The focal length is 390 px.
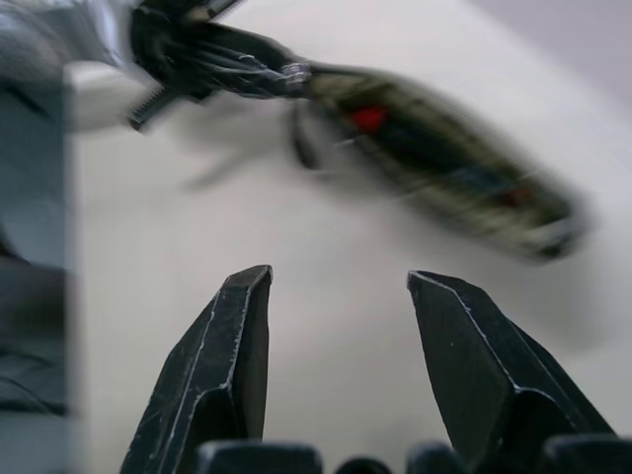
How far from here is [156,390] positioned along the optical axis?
62 mm

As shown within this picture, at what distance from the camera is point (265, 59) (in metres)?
0.217

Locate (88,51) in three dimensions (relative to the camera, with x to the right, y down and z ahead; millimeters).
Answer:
(-157, -130, 271)

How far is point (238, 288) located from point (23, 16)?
291 mm

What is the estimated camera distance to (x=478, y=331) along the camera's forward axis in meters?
0.068

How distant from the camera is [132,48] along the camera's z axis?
0.774ft

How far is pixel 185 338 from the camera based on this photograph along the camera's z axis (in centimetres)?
6.9

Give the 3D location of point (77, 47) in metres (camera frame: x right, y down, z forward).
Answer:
(-0.164, -0.132, 0.270)

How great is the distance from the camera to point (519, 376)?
61mm

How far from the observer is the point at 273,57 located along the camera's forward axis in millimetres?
217

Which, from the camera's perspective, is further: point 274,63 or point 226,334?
point 274,63

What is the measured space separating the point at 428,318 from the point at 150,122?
20.6cm

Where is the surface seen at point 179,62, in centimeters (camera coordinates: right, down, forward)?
(-8.0, -10.5, 23.5)

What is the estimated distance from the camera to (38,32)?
0.261m

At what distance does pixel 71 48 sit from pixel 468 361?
32.2 centimetres

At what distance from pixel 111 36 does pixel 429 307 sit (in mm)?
251

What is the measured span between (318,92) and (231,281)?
0.547 ft

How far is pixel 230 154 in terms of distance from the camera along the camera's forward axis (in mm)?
280

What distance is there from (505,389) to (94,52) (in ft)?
1.044
